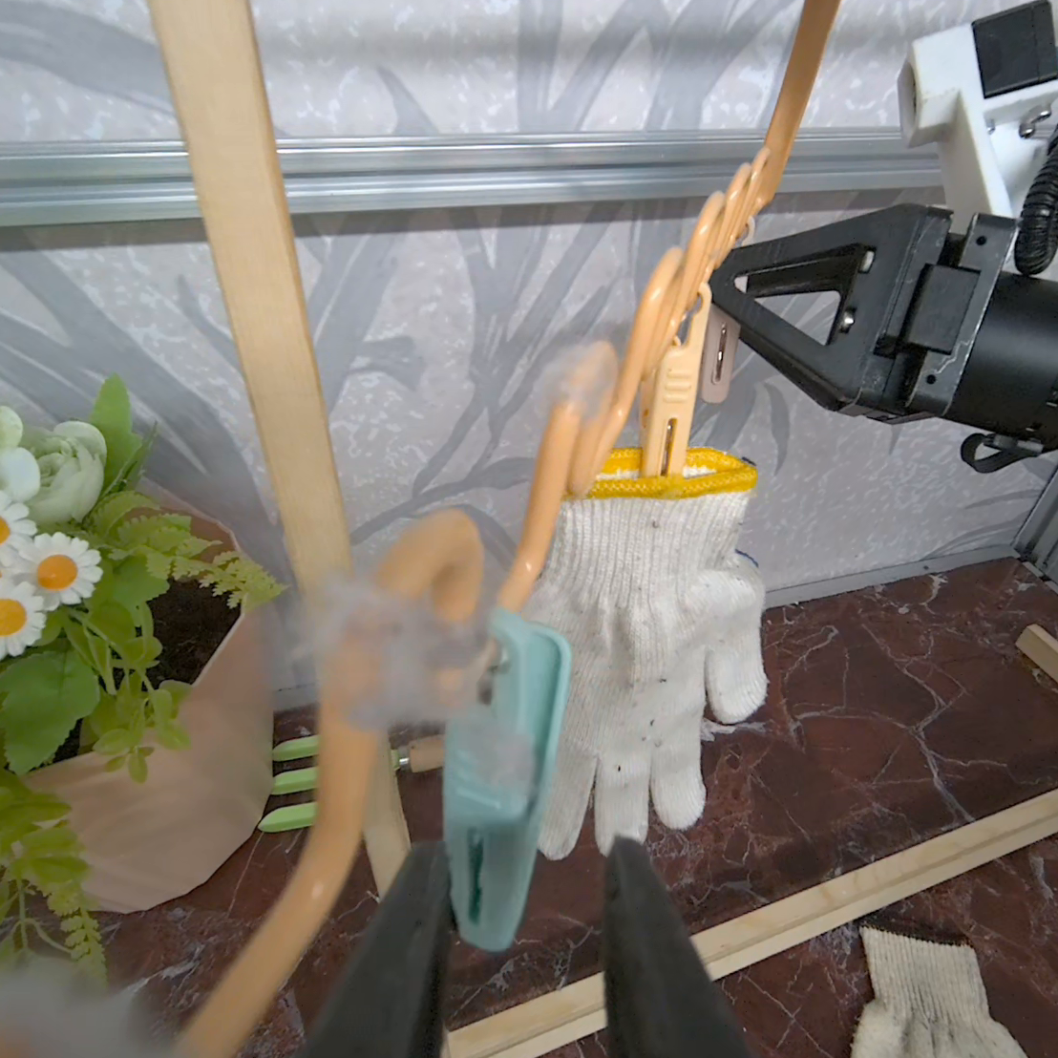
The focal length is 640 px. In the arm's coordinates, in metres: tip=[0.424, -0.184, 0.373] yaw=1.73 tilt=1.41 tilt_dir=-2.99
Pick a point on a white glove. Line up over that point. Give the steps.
White glove: pixel (926, 1040)
Spot straight below the gripper: (525, 888)
Offset right in the image ≈ 0.245 m
Offset up in the image ≈ 0.085 m (measured in the arm's xy plane; from this camera angle, the point appears below the landing spot)
Image right, in the arm's axes = (cos(yaw), sin(yaw)) = (cos(1.73), sin(1.73)) = (-0.159, 0.987)
Image up, in the arm's axes = (-sin(yaw), cos(yaw)) = (-0.987, -0.159)
Move = offset right × image right + offset up × image up = 0.245 × (-0.159, 0.987) + 0.085 × (-0.987, -0.159) = (-0.123, 0.228) m
Target = tip + move = (0.424, -0.184) + (-0.123, 0.228) = (0.301, 0.044) m
Distance to move = √((-0.123)² + 0.228²) = 0.259 m
Already lined up (within 0.02 m)? 0.259 ≥ 0.02, so no
